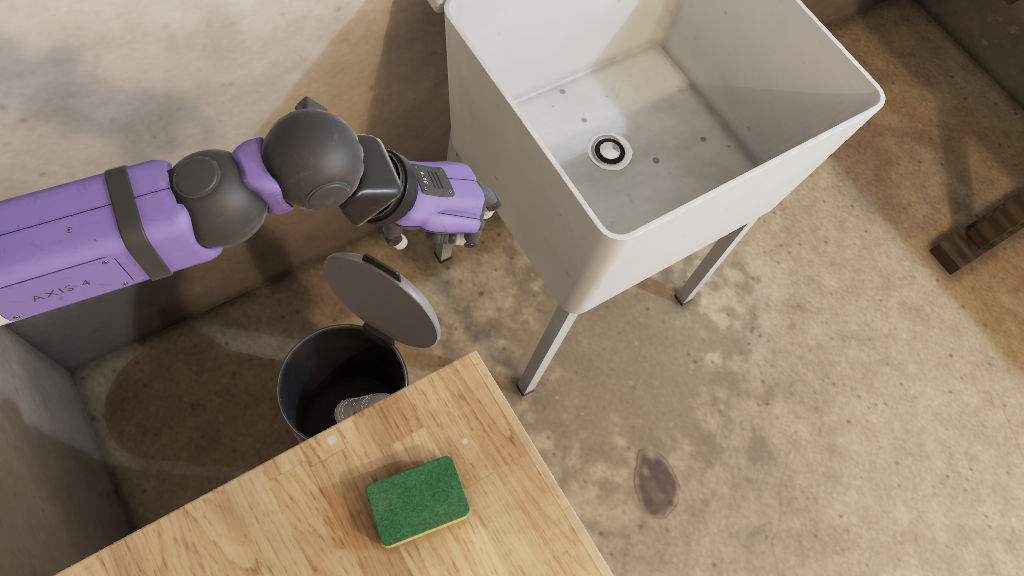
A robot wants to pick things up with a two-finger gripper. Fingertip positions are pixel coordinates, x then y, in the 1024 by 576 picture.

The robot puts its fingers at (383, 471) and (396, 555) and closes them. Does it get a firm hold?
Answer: Yes

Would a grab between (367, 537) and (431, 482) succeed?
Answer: No

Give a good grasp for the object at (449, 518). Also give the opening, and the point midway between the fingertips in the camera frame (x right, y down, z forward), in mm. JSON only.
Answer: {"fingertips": [[404, 464], [431, 543]], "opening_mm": 87, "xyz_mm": [-99, 226, 766]}

